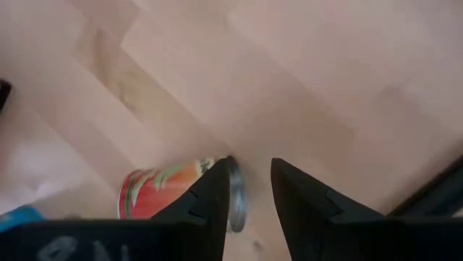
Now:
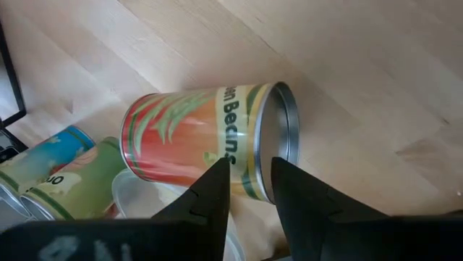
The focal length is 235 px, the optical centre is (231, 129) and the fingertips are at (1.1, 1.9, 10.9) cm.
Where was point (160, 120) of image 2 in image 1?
[155, 179]
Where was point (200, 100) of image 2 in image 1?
[183, 166]
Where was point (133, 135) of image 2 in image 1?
[131, 192]
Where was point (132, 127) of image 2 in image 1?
[131, 188]
